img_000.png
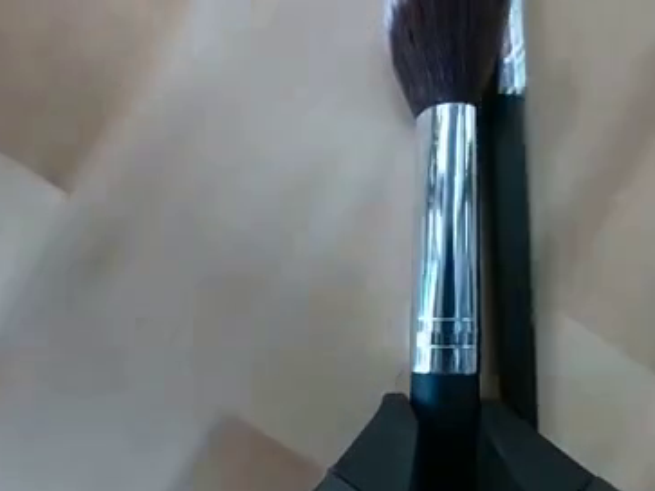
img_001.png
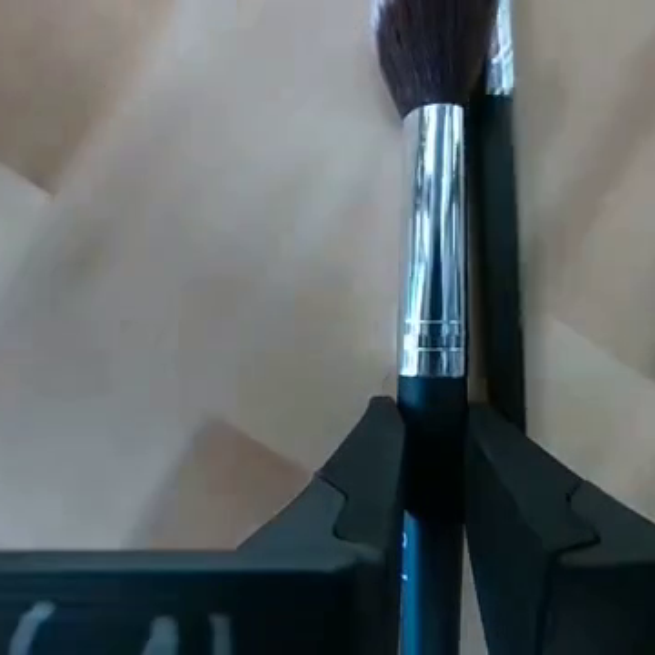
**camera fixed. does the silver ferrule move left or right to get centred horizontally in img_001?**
left

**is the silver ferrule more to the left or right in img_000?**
right

